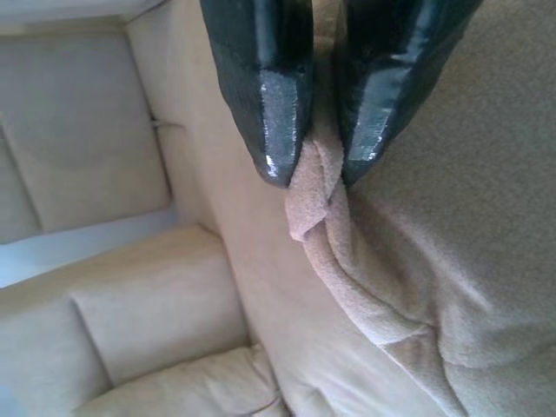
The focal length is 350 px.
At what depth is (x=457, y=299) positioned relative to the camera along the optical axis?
0.105 metres

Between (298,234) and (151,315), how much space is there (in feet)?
2.866

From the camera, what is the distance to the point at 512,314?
0.317ft

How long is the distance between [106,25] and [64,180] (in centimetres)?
41.4

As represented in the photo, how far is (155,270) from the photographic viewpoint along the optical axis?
0.846 metres

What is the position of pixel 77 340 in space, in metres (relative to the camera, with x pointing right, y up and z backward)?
(-0.479, -0.325, -0.836)

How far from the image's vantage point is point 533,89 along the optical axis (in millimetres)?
82

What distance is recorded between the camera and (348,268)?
3.29 inches

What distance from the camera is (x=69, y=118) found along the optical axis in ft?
2.979

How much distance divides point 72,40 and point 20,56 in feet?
0.425

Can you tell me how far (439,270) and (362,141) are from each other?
0.064 m

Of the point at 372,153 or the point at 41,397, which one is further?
the point at 41,397

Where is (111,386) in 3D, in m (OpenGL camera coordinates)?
(-0.416, -0.455, -0.876)

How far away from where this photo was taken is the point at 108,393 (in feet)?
2.861

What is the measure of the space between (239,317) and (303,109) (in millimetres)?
872

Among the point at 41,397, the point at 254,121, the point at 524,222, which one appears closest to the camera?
the point at 254,121

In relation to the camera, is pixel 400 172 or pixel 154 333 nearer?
pixel 400 172

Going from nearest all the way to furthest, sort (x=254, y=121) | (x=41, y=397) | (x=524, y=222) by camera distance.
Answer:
(x=254, y=121)
(x=524, y=222)
(x=41, y=397)

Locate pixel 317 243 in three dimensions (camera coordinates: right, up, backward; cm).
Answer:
(0.9, -0.9, -8.2)

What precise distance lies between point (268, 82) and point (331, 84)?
1.1cm

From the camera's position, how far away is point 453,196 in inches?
3.83

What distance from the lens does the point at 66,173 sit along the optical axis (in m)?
0.939
